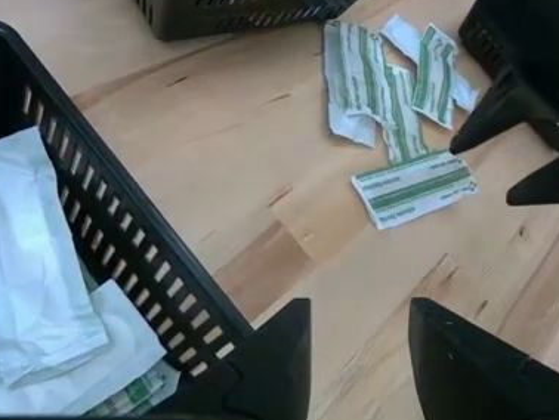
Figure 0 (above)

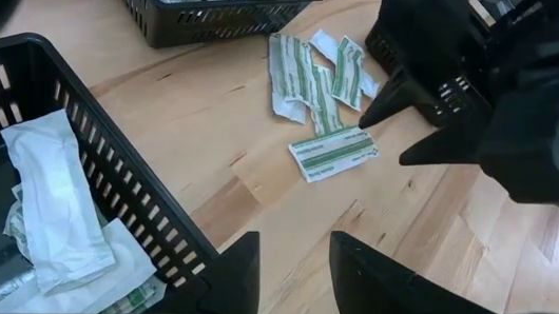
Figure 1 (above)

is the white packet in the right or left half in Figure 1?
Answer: Left
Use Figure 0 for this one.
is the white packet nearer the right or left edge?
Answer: Left
